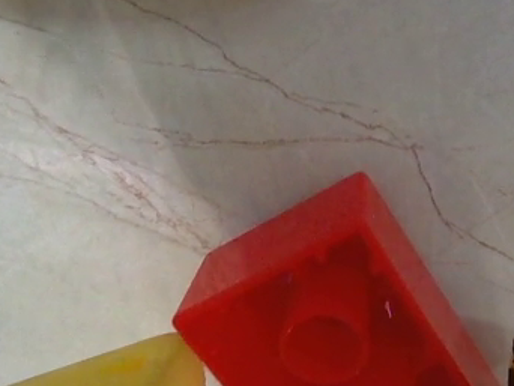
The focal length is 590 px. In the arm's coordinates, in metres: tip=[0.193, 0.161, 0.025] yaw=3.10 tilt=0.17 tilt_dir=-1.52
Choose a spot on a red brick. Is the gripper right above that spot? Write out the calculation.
Red brick: at (353, 365)
Going straight down, the gripper lands at: (355, 364)
Offset right in the picture ≈ 0.000 m
Offset up in the picture ≈ 0.005 m
Picture right, in the arm's axes = (cos(yaw), sin(yaw)) = (cos(3.10), sin(3.10)) = (-0.999, 0.042)
Picture up, in the arm's axes = (-sin(yaw), cos(yaw)) = (-0.042, -0.999)
Move = offset right · picture right + offset up · picture up = 0.000 · (-0.999, 0.042) + 0.005 · (-0.042, -0.999) = (0.000, -0.005) m
Goal = tip + move = (0.193, 0.161) + (0.000, -0.005) = (0.193, 0.156) m
Distance to move = √(0.000² + (-0.005)²) = 0.005 m
Lined up (within 0.02 m)? 0.005 < 0.02, so yes
